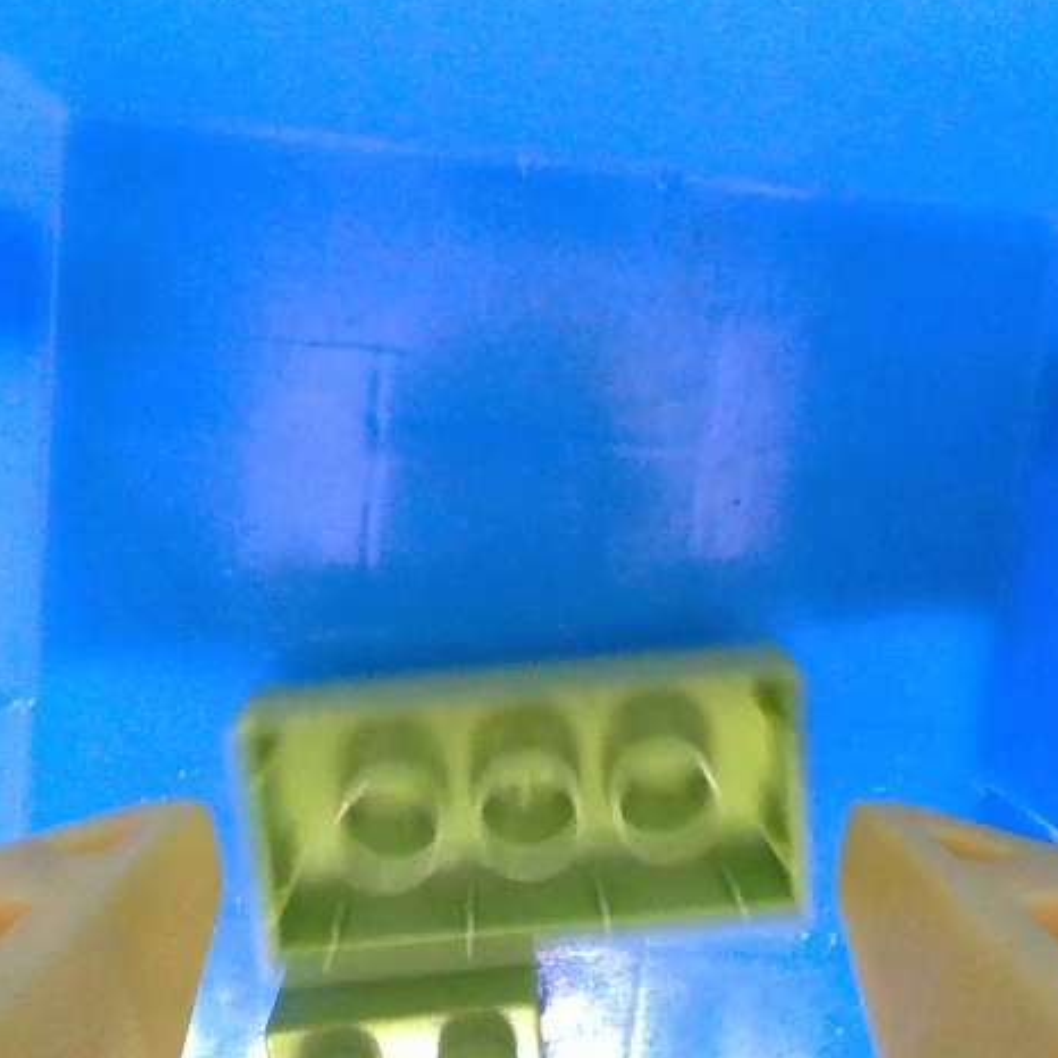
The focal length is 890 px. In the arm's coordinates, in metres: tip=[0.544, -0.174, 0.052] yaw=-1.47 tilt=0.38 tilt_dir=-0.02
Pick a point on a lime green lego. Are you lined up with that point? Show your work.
Lime green lego: pixel (446, 820)
Spot straight below the gripper: (524, 822)
Offset right in the picture ≈ -0.008 m
Offset up in the picture ≈ 0.000 m
Picture right, in the arm's axes = (cos(yaw), sin(yaw)) = (cos(-1.47), sin(-1.47)) = (0.101, -0.995)
Picture up, in the arm's axes = (-sin(yaw), cos(yaw)) = (0.995, 0.101)
Move = offset right × picture right + offset up × picture up = -0.008 × (0.101, -0.995) + 0.000 × (0.995, 0.101) = (-0.001, 0.008) m
New position = tip + move = (0.544, -0.174) + (-0.001, 0.008) = (0.543, -0.166) m
Length of the move = √((-0.001)² + 0.008²) = 0.008 m
Lined up (within 0.02 m)? 0.008 < 0.02, so yes
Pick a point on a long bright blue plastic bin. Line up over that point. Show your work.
Long bright blue plastic bin: pixel (248, 334)
Spot straight below the gripper: (524, 822)
Offset right in the picture ≈ -0.033 m
Offset up in the picture ≈ 0.056 m
Picture right, in the arm's axes = (cos(yaw), sin(yaw)) = (cos(-1.47), sin(-1.47)) = (0.101, -0.995)
Picture up, in the arm's axes = (-sin(yaw), cos(yaw)) = (0.995, 0.101)
Move = offset right × picture right + offset up × picture up = -0.033 × (0.101, -0.995) + 0.056 × (0.995, 0.101) = (0.052, 0.038) m
New position = tip + move = (0.544, -0.174) + (0.052, 0.038) = (0.596, -0.136) m
Length of the move = √(0.052² + 0.038²) = 0.064 m
Lined up before moving (within 0.02 m)? 0.064 ≥ 0.02, so no
